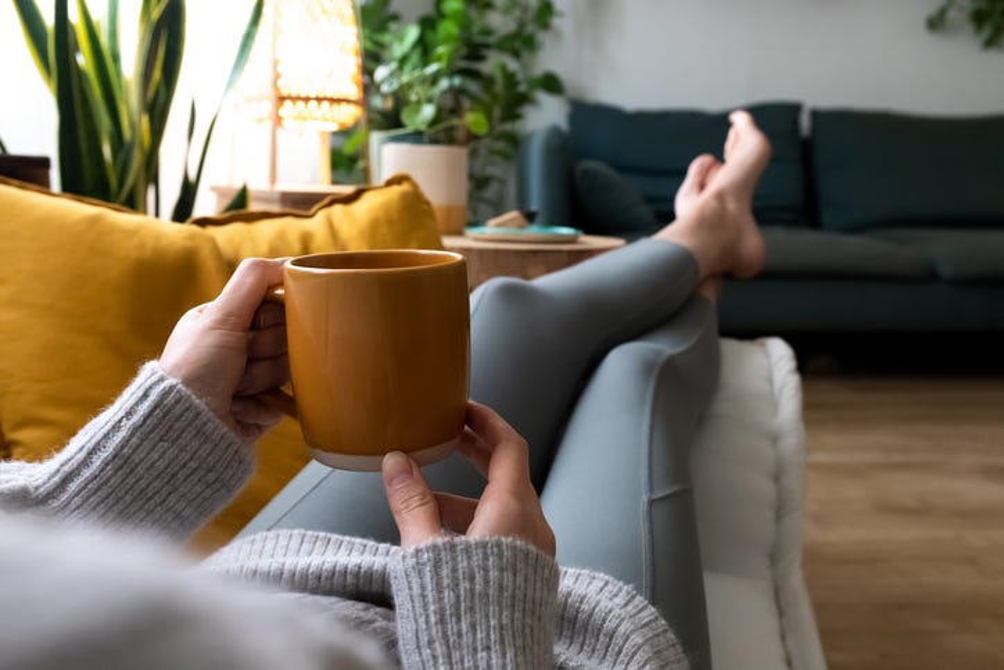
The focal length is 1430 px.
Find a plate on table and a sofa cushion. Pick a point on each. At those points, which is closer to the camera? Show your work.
Plate on table: at (523, 233), depth ≈ 254.9 cm
Sofa cushion: at (685, 140), depth ≈ 443.9 cm
Compare the depths: 254.9 < 443.9
Answer: plate on table
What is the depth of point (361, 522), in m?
1.620
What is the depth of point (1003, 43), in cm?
484.4
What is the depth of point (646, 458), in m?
1.674
